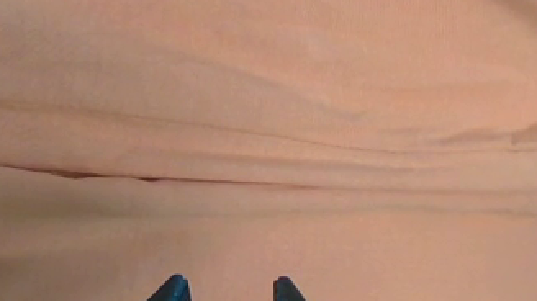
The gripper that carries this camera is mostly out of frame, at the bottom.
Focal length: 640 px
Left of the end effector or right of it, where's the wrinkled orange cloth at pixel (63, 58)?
left
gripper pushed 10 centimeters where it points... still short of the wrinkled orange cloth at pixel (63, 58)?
no
